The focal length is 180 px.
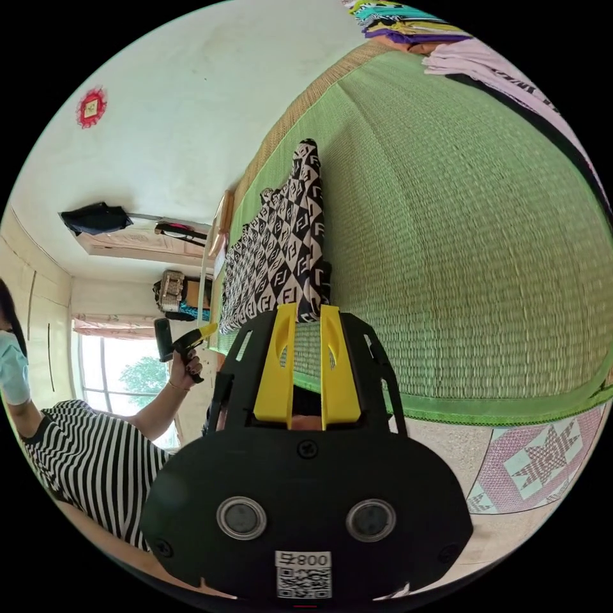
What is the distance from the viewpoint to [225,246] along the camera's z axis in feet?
3.071

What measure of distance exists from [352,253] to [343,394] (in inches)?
7.35

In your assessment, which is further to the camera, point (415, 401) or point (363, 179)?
point (363, 179)

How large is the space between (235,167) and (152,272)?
2.398 meters

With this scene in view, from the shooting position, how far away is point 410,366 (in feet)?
0.476

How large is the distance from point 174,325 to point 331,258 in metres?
3.460

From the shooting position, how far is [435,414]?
0.118m

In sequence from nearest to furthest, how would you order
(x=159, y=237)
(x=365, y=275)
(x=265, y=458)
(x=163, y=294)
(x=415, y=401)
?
(x=265, y=458) → (x=415, y=401) → (x=365, y=275) → (x=159, y=237) → (x=163, y=294)

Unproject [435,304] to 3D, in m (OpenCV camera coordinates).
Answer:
(0.112, -0.008, 0.131)

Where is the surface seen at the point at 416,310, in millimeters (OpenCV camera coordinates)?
(101, -4, 146)

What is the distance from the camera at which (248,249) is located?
1.781 ft

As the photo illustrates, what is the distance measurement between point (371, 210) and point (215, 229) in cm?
128.0

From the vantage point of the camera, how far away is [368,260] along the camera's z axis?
19.5cm

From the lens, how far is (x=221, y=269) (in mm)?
1006

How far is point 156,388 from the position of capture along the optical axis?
248.5 centimetres

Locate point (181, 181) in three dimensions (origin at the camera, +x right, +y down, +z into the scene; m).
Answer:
(-0.841, -0.890, 0.814)

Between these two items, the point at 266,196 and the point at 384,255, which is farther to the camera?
the point at 266,196

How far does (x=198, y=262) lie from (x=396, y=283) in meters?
2.670

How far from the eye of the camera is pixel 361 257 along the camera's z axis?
0.202 m

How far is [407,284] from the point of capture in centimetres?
15.6

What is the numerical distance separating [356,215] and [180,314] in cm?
323.9

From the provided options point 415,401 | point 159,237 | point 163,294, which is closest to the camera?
point 415,401

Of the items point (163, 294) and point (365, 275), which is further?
point (163, 294)
